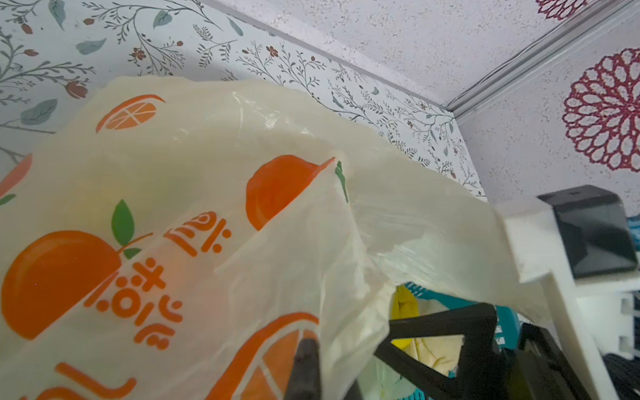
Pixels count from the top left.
Input: Between point 92,398 and point 320,351, which is at greater depth?
A) point 320,351 B) point 92,398
Output: B) point 92,398
Input: Point 4,1 or point 439,95: which one is farther away from the camera?
A) point 4,1 B) point 439,95
Output: B) point 439,95
Input: What's the depth of point 127,263 in this frame?
A) 16 centimeters B) 34 centimeters
Output: A) 16 centimeters
Input: I want to know how far point 595,60 is from the camera.
A) 32 centimeters B) 64 centimeters
Output: B) 64 centimeters
Input: what's the real distance point 561,223 to point 92,398
A) 54 centimeters B) 93 centimeters C) 18 centimeters D) 31 centimeters
Output: C) 18 centimeters
Input: How far does point 561,223 lie from the point of view of this shot?
A) 14 centimeters B) 7 centimeters
Output: A) 14 centimeters
